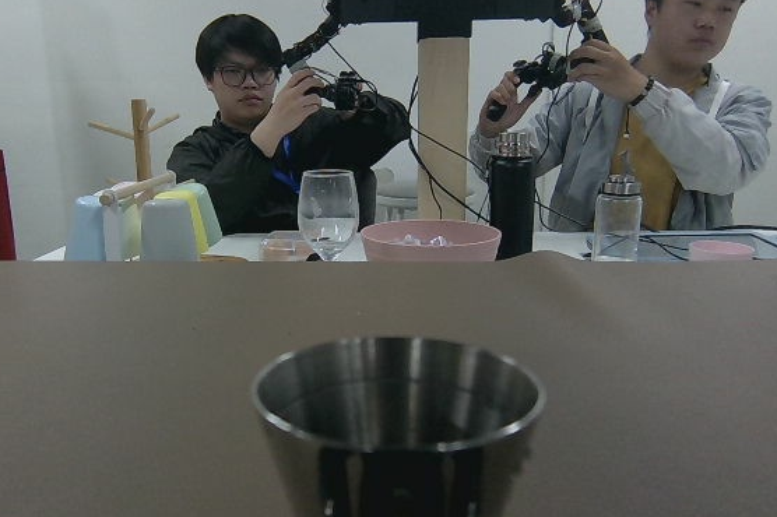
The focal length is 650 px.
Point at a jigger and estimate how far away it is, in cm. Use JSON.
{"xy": [401, 499], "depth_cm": 17.0}
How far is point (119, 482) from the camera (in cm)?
31.3
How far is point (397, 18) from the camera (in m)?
1.237
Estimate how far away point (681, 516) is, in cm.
27.9
